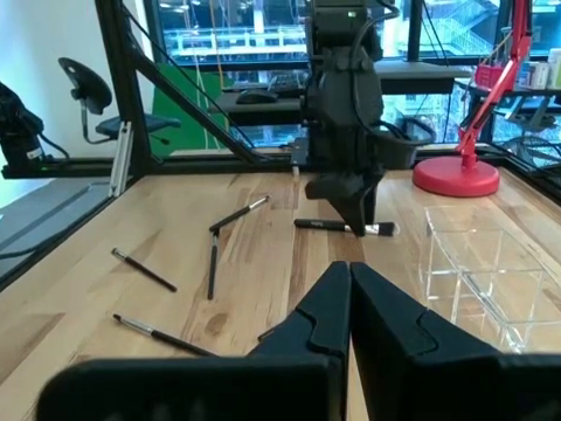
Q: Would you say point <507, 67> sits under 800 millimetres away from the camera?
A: Yes
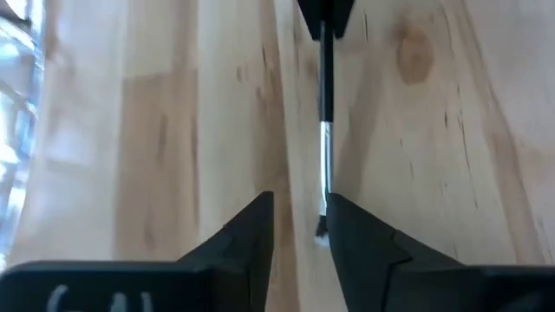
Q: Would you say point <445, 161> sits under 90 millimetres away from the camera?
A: No
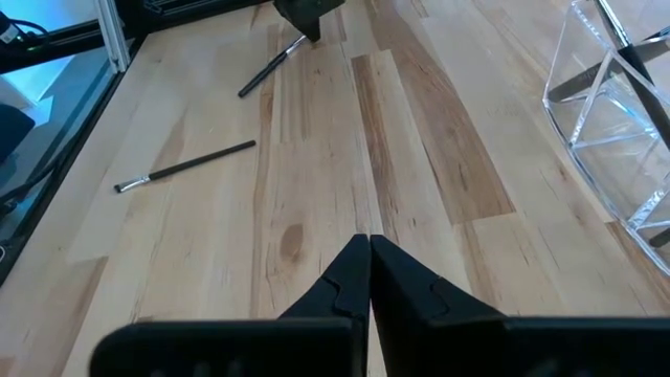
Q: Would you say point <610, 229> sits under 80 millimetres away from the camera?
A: No
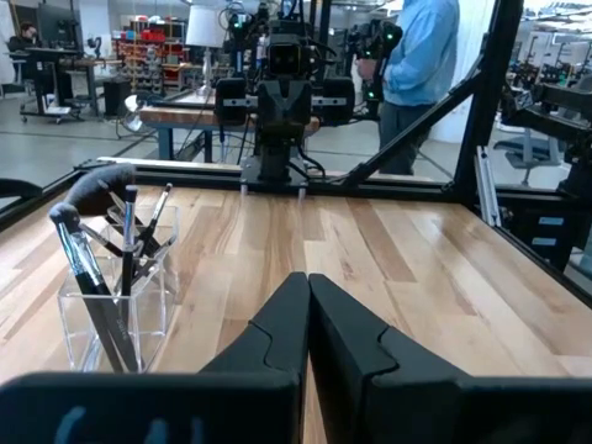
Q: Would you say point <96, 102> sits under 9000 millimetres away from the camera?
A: Yes
